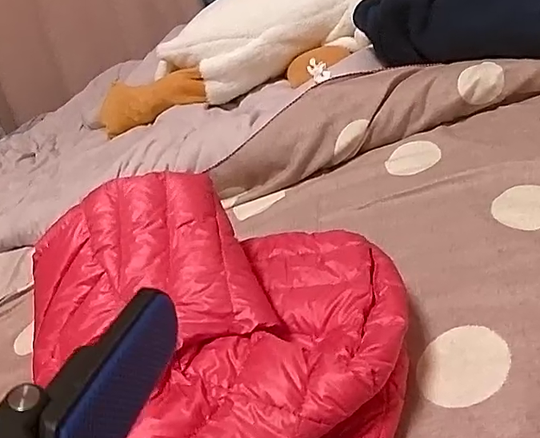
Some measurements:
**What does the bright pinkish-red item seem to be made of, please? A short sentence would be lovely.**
It seems to be made of a shiny, padded synthetic fabric such as nylon.

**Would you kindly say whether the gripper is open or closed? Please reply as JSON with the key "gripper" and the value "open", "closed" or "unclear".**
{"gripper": "unclear"}

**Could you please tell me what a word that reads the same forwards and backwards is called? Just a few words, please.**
A palindrome

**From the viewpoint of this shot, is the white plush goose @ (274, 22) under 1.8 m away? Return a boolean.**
True

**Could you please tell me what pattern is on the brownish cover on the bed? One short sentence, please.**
It has a pattern of large cream polka dots.

